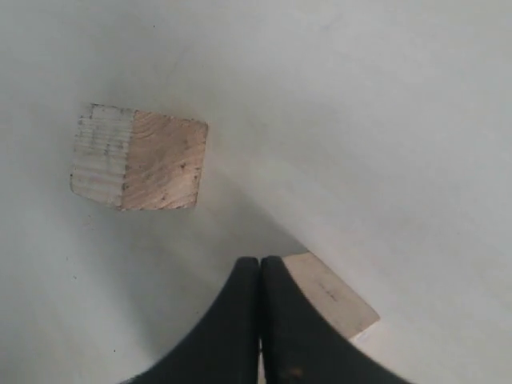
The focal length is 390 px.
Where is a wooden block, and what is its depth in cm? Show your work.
Position in the image: (138, 159)
Opposite edges: (75, 151), (201, 171)
Size in the image = √((201 - 75)² + (171 - 151)²) = 128 px
Actual size ≈ 7.0 cm
Depth = focal length · actual size / size in the image = 390 · 7.0 / 128 = 21.3 cm
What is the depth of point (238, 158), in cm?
21.1
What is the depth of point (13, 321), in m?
0.386
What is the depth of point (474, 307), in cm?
13.9
